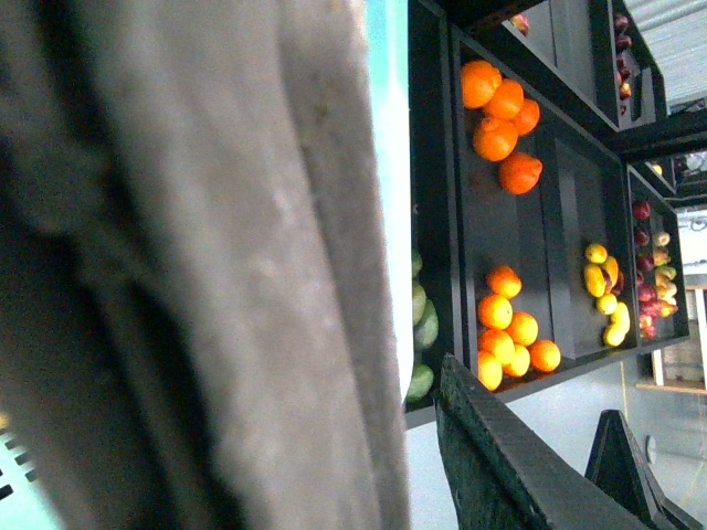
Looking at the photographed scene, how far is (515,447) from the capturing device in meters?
0.068

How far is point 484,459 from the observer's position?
2.89 inches

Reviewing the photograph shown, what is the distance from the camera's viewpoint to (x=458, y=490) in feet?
0.271

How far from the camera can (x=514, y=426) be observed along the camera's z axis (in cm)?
7.3

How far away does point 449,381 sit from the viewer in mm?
90

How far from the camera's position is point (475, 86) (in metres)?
0.843

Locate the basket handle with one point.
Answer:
[221,275]

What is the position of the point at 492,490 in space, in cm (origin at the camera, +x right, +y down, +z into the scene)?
(2.2, 3.5, 7.0)

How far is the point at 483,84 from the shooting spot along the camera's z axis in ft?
2.766

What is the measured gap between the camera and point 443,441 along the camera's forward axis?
0.091 m
